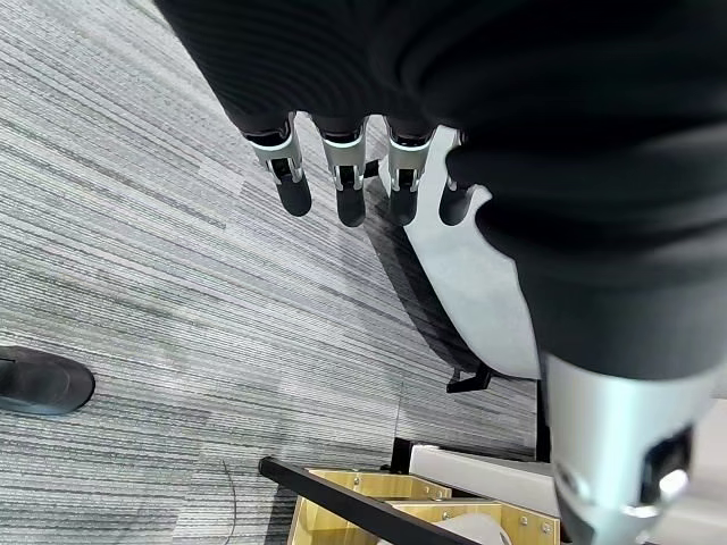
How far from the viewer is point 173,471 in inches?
19.78

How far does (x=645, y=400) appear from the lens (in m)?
0.064

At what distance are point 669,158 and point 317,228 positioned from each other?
699 millimetres

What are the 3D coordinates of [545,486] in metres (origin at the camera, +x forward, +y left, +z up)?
(0.541, -0.265, -0.293)

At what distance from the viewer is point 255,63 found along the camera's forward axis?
0.076 m

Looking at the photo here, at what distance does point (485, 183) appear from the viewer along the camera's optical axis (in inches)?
2.55

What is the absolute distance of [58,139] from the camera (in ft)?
1.541

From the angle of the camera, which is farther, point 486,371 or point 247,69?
point 486,371

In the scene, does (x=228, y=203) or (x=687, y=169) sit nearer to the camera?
(x=687, y=169)

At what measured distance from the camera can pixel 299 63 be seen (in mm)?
74

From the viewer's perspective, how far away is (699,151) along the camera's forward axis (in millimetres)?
44

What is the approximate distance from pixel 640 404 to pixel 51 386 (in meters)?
0.557

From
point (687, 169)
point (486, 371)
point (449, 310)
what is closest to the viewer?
point (687, 169)

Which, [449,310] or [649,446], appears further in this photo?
[449,310]

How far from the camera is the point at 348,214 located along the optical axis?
19.8cm

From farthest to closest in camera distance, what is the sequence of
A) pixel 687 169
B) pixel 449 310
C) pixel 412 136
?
pixel 449 310 > pixel 412 136 > pixel 687 169

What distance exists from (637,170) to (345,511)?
16.15 inches

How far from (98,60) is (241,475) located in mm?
652

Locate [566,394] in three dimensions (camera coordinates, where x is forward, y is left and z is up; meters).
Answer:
(0.073, -0.040, -0.021)

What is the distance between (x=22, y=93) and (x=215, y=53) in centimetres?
59.9

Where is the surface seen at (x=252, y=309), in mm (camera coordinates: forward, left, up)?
(607, 203, -28)

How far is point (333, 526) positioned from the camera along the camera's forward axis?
51.6 cm

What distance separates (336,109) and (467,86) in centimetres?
4.2
